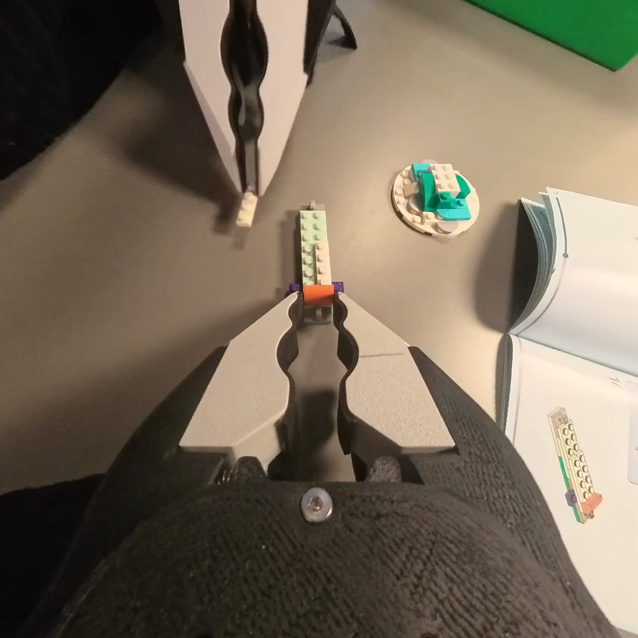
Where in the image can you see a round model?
(435, 198)

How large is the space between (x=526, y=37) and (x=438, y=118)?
0.595 feet

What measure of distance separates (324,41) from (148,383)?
0.32 metres

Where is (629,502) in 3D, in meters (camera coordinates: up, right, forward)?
(-0.096, 0.163, 0.140)

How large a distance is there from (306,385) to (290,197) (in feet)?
0.41

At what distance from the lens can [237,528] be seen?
0.05 metres

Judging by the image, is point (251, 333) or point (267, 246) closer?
point (251, 333)

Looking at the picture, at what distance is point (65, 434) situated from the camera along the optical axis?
0.411 feet

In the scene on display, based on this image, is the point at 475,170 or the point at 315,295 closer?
the point at 315,295

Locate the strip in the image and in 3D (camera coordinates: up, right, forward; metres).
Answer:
(323,261), at (0.033, 0.003, 0.154)

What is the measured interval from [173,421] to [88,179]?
189 millimetres

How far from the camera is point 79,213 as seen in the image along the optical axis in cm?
16.3

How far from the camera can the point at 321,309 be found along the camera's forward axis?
0.15 meters

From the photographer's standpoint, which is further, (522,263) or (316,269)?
(522,263)

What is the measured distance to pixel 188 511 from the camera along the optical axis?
49 millimetres

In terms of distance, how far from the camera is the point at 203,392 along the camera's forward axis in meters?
0.08

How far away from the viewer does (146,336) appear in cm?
14.4

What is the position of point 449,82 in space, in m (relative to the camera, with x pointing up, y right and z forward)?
(0.215, 0.118, 0.243)

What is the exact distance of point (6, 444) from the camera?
4.79 inches
